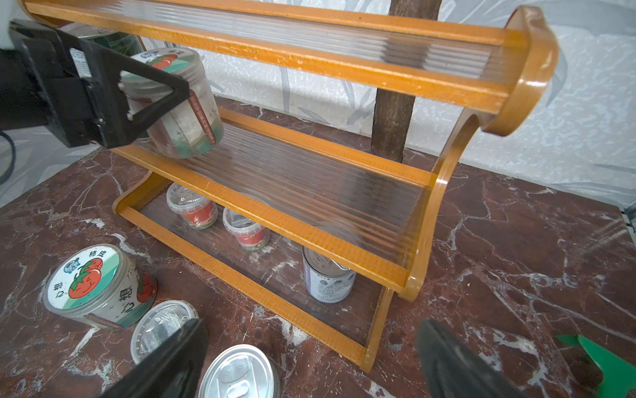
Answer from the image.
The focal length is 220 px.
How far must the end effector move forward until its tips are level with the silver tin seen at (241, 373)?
About 7.2 cm along the axis.
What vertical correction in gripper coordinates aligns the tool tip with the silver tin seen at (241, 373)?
The gripper should go 16.9 cm down.
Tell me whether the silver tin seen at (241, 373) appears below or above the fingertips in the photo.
The silver tin seen at (241, 373) appears below the fingertips in the photo.
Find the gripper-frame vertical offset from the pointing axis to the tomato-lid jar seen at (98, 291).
It's 11.8 cm down in the gripper's frame.
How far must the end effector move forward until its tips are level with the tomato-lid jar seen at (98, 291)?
About 12.7 cm along the axis.
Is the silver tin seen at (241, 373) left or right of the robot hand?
Left, no doubt.
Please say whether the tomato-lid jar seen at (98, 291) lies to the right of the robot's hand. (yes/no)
no
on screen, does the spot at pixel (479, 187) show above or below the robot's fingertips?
The spot at pixel (479, 187) appears above the robot's fingertips in the shot.
